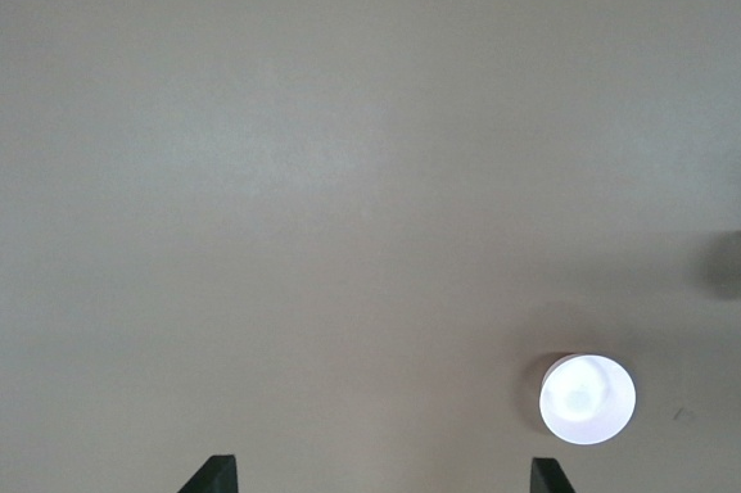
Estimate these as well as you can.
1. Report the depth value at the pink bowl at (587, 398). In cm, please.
It's roughly 66.5 centimetres from the lens.
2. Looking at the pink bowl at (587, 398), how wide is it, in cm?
Around 12.4 centimetres across.
